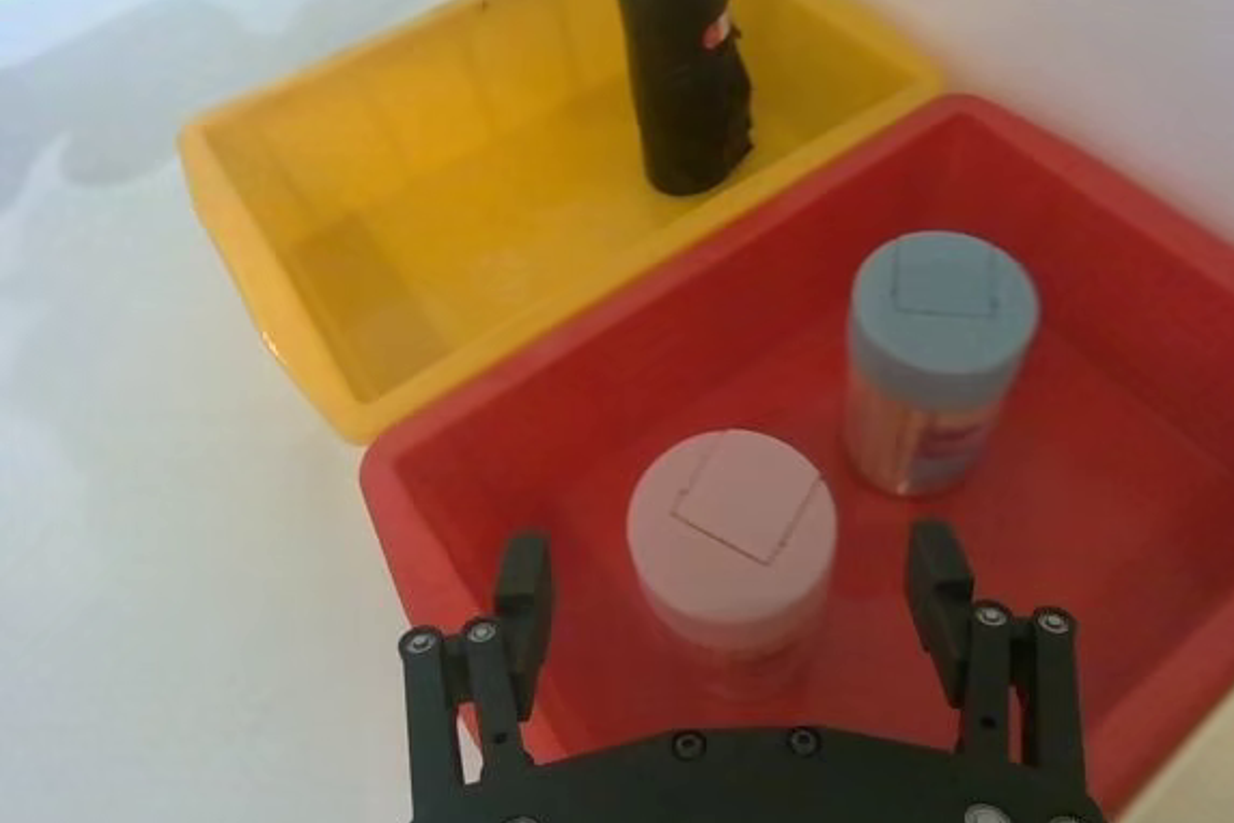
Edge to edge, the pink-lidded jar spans 46 millimeters.
